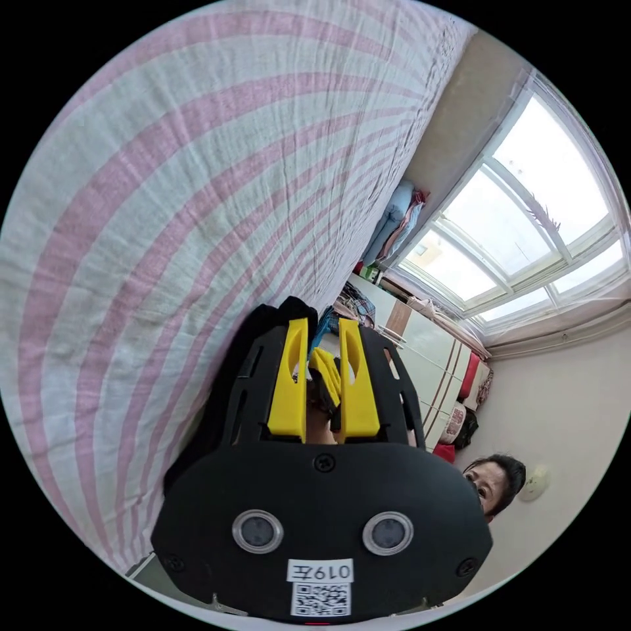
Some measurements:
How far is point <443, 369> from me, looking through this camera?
It's about 2213 mm away.

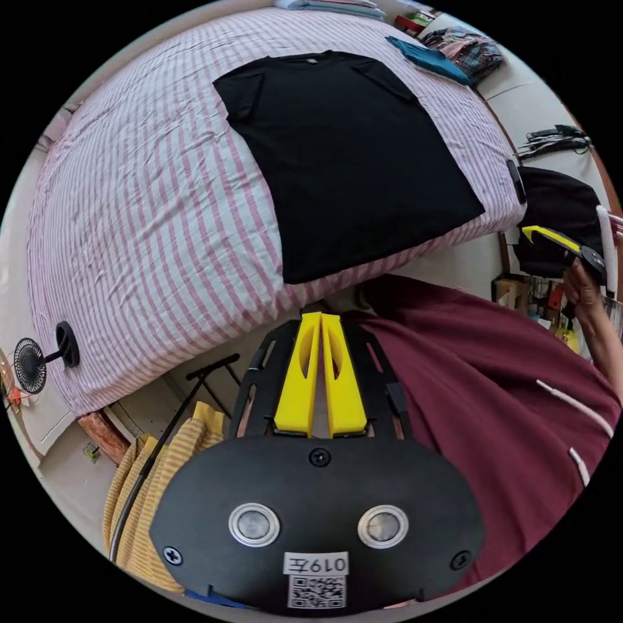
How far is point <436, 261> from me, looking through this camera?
It's about 1123 mm away.

